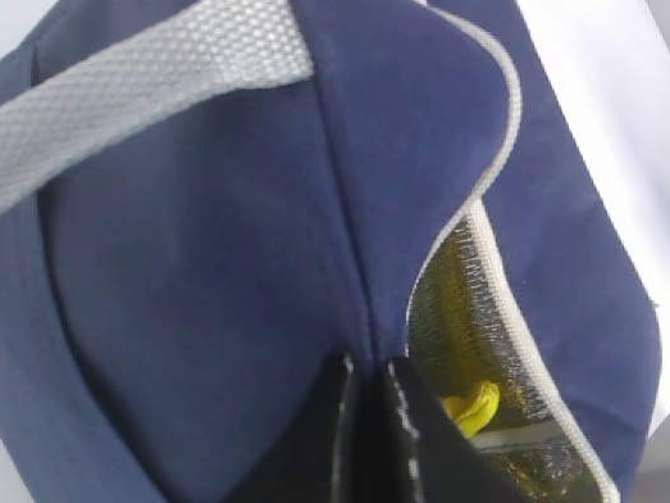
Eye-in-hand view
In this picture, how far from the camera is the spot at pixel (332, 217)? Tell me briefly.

The depth is 4.1 inches.

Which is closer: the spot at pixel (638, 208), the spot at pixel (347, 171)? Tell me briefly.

It looks like the spot at pixel (347, 171) is nearer.

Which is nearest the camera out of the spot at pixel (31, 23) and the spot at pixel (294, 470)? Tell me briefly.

That's the spot at pixel (294, 470).

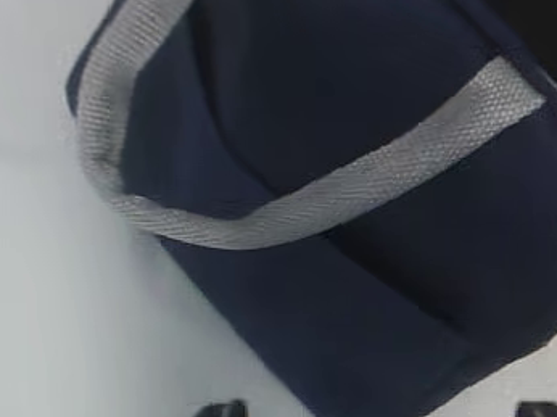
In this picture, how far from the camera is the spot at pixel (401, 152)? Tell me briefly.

The depth is 9.5 inches.

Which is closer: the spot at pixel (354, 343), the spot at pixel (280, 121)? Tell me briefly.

It looks like the spot at pixel (280, 121) is nearer.

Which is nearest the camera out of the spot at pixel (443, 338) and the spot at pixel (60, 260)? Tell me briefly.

That's the spot at pixel (443, 338).

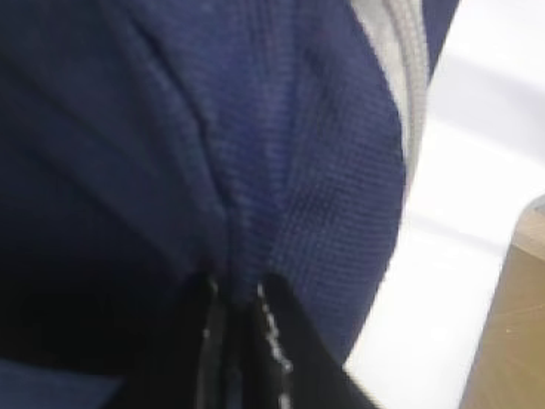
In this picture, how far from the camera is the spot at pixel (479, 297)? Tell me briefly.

The depth is 10.8 inches.

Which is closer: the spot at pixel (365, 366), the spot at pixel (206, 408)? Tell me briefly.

It looks like the spot at pixel (206, 408) is nearer.

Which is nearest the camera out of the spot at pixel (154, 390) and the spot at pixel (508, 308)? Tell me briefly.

That's the spot at pixel (154, 390).

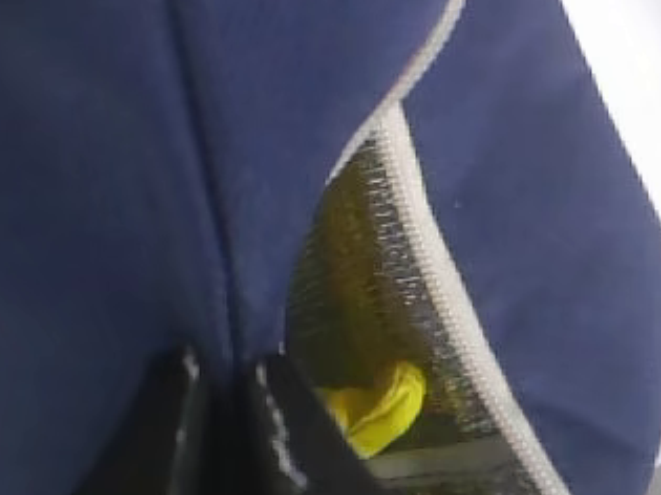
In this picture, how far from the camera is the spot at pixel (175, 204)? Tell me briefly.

The depth is 4.1 inches.

